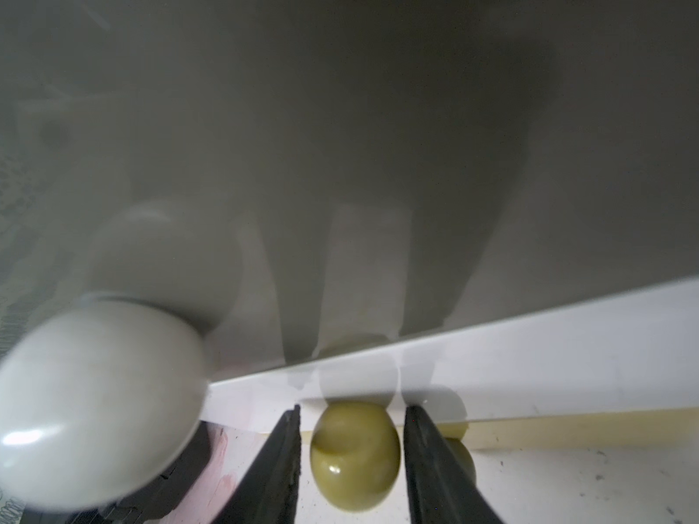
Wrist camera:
Q1. Ranking the surface at x=553, y=496 and the surface at x=289, y=389 by distance from the camera, which comes out farther?
A1. surface at x=553, y=496

Q2. How far does the camera sit from the surface at x=520, y=479 (cm)?
A2. 14.9

Q3. For this image, determine the depth of the surface at x=441, y=497. Use cm.
A3. 6.3

Q4. distance camera the surface at x=286, y=448
Use cm.
A4. 7.7

Q5. Would you say the surface at x=482, y=483 is behind the surface at x=662, y=467, depth-wise, from the camera's view? Write 1 for yes and 0 for no.
A5. 1

Q6. What is the distance between the surface at x=286, y=448 and the surface at x=482, y=483, measured point to point (cm)?
A6. 13.3

